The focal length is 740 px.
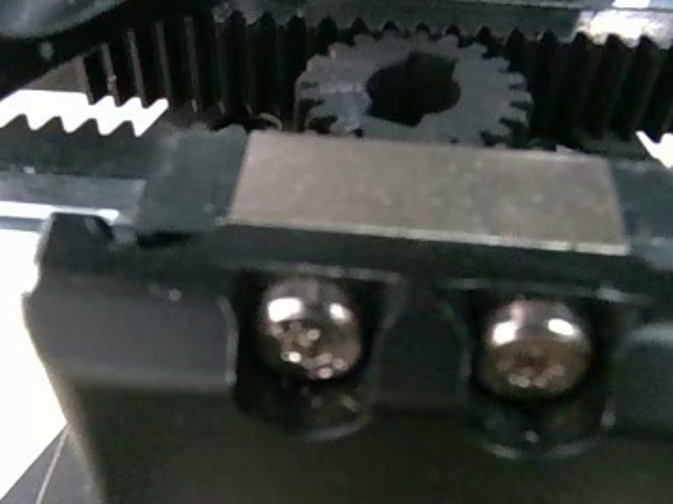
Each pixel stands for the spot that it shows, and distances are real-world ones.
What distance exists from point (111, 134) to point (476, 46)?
0.035 metres

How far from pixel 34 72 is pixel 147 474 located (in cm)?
3.4

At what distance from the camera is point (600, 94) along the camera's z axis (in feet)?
0.253

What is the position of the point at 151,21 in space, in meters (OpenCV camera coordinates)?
(-0.016, -0.020, 0.066)

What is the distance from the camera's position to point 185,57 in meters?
0.071

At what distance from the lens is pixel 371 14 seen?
71 millimetres

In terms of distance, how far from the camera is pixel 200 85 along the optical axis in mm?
72

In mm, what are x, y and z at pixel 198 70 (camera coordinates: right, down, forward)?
(-13, -17, 71)

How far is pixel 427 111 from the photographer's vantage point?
0.241 ft

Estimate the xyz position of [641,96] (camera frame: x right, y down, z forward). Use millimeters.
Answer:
(30, -15, 76)

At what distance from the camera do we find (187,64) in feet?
0.236

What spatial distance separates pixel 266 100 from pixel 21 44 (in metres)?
0.023

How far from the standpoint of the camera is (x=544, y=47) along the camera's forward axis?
7.5cm

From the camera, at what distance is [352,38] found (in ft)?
0.231

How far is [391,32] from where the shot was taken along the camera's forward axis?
0.074m
